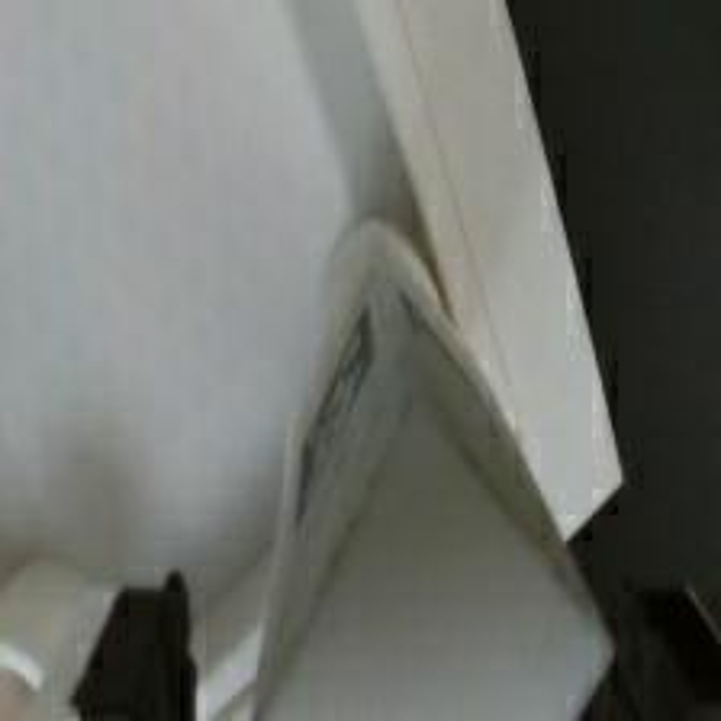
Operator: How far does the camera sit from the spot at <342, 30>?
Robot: roughly 13.4 centimetres
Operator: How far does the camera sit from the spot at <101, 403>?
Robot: roughly 14.7 centimetres
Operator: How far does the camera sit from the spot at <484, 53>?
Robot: roughly 11.3 centimetres
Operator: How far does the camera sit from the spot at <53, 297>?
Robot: roughly 14.1 centimetres
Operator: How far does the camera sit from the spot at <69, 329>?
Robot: roughly 14.3 centimetres
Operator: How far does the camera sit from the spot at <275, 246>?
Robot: roughly 14.2 centimetres
